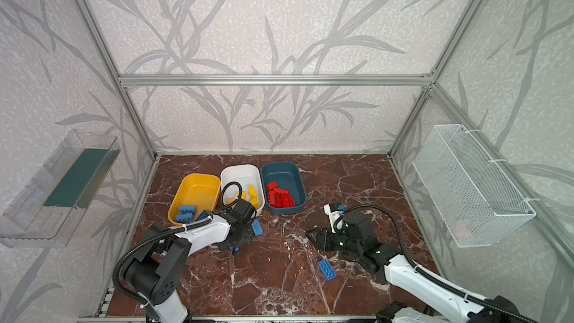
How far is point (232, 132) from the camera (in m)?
1.182
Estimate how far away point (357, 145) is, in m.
1.251
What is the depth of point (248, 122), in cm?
114.0
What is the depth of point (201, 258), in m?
0.903
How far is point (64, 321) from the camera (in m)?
0.728
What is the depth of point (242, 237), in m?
0.849
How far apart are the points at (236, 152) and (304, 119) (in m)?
0.371
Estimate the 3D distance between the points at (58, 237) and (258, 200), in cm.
66.2
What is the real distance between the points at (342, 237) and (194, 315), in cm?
51.5
